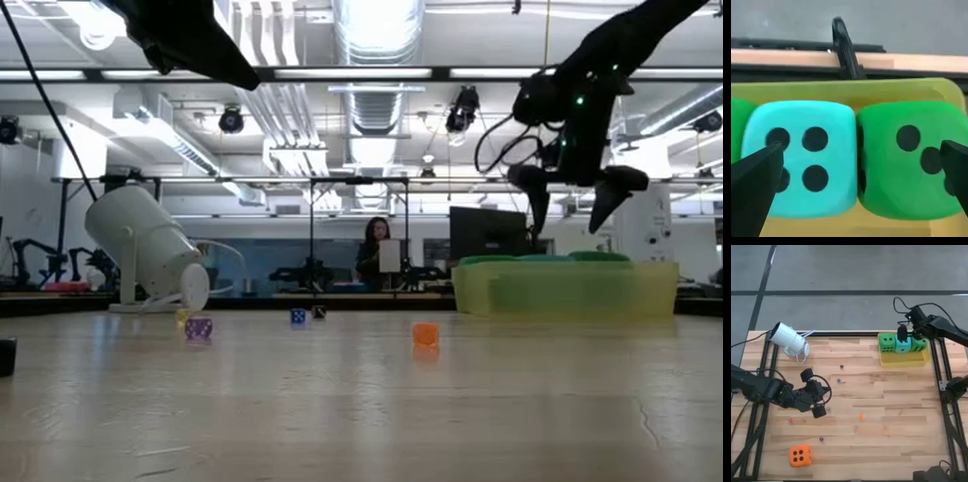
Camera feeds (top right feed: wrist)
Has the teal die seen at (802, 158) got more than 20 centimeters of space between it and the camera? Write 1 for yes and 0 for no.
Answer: 0
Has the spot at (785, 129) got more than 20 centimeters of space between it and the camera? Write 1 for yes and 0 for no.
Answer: 0
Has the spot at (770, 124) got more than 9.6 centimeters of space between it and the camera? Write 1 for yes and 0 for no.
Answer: 1
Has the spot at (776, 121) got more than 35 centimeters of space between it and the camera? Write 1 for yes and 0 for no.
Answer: 0
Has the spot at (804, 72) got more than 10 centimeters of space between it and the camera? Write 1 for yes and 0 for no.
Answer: 1
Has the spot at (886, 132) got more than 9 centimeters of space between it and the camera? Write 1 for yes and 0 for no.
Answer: 1
